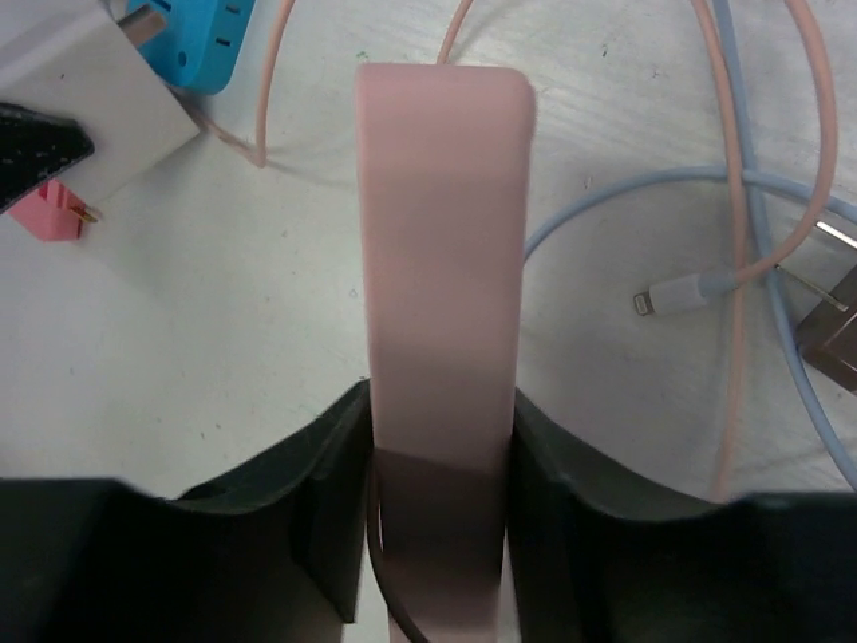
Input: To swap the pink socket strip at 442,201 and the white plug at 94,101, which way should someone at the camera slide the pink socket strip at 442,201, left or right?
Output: Left
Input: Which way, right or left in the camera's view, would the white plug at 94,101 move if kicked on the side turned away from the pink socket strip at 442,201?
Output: Right
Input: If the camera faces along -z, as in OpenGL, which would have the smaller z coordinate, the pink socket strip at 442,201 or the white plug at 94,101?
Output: The white plug
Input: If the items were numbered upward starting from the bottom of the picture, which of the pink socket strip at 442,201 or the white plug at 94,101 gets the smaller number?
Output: The pink socket strip
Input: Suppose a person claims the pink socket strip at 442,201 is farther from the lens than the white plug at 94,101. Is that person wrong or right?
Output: Wrong
